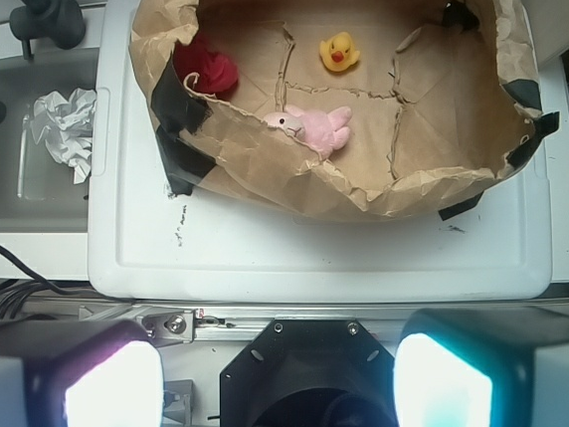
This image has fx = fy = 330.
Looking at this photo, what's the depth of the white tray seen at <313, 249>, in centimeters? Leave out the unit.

28.1

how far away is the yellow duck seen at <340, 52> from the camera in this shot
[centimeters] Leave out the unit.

27.6

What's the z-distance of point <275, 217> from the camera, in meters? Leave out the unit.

0.283

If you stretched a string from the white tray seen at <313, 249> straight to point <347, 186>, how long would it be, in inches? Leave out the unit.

5.2

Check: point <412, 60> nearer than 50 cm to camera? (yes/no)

Yes

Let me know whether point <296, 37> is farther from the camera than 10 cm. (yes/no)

Yes

